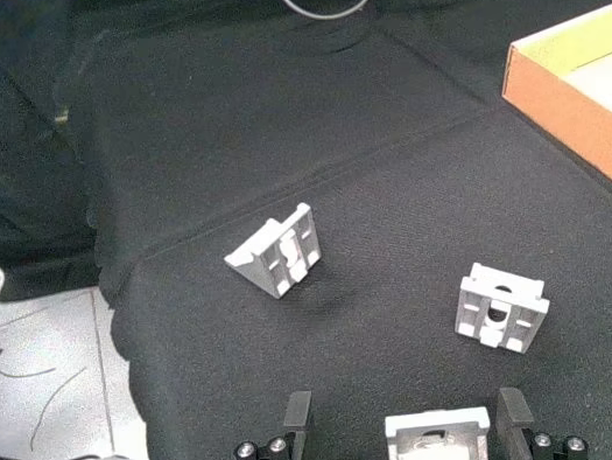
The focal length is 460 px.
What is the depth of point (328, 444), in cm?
19.3
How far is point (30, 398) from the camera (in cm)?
101.6
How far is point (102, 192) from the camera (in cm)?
30.5
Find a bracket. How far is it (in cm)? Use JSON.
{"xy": [276, 256], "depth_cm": 21.2}
